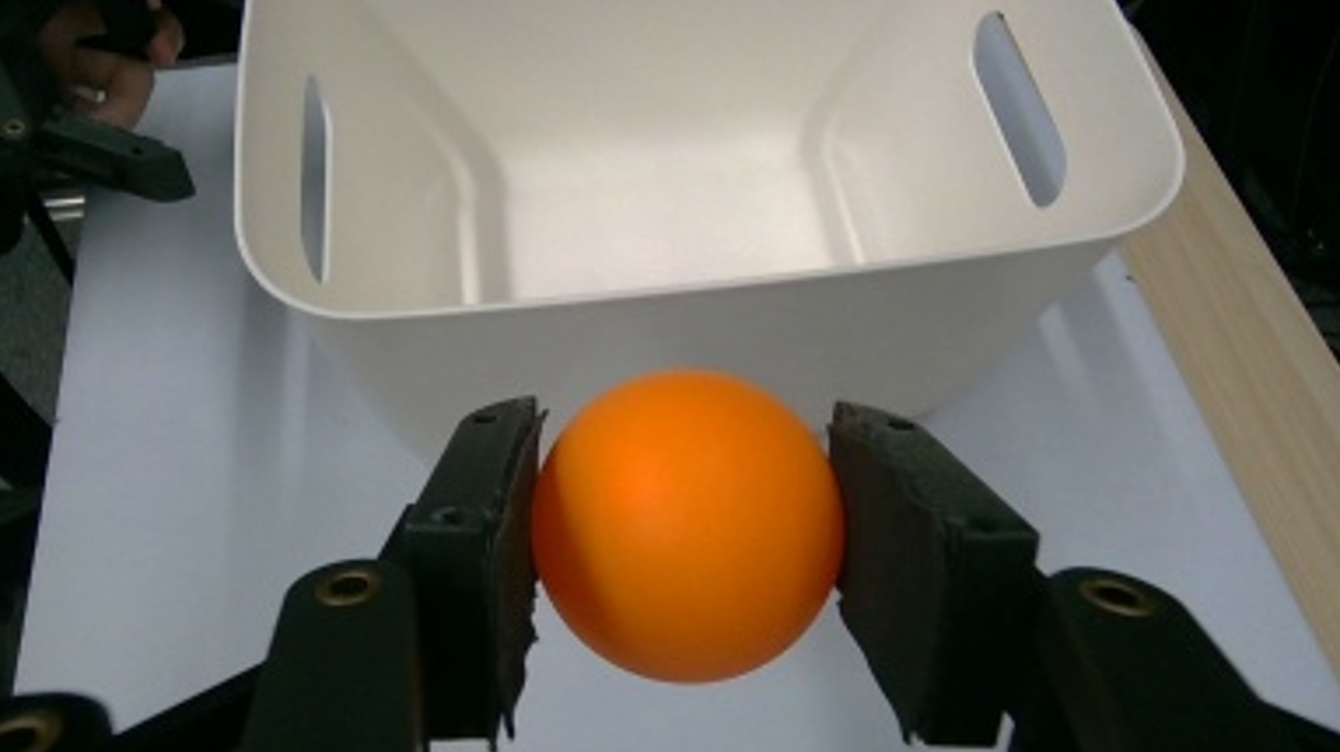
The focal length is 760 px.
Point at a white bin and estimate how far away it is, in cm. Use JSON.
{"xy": [596, 183], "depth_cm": 38.5}
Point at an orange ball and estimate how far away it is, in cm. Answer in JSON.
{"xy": [687, 526], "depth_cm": 8.3}
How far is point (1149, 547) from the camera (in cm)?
31.5
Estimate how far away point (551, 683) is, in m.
0.29
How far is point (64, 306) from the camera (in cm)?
115.7
